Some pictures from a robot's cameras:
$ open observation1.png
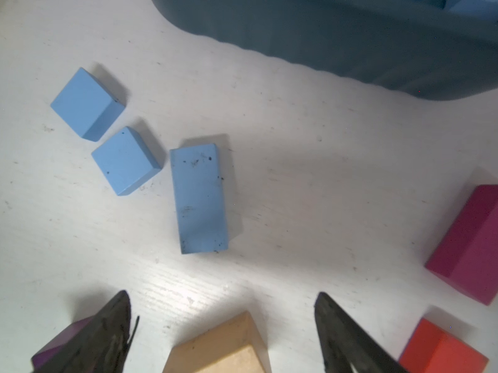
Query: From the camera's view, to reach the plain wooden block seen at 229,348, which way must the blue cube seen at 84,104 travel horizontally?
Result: right
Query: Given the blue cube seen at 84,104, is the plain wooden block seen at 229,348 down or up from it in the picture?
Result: down
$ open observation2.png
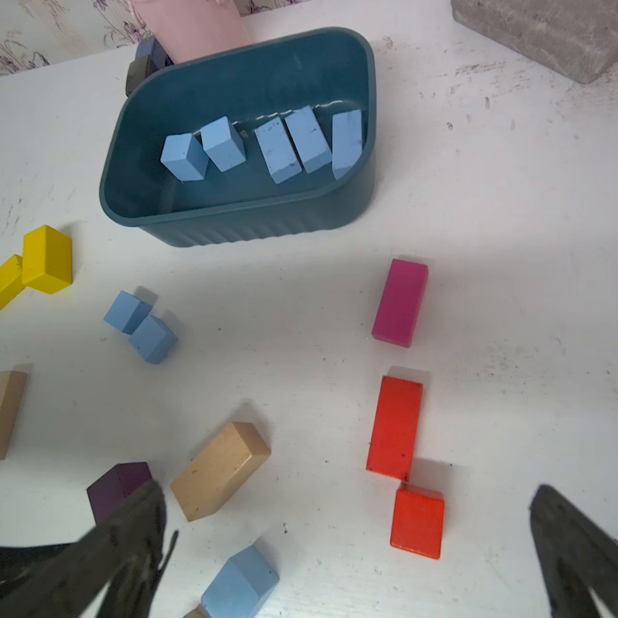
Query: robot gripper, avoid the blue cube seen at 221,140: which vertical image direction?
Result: down
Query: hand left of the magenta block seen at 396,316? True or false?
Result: true
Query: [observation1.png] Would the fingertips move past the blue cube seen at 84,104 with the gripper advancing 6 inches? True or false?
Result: true
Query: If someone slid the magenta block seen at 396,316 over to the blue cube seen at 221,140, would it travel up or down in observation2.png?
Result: up
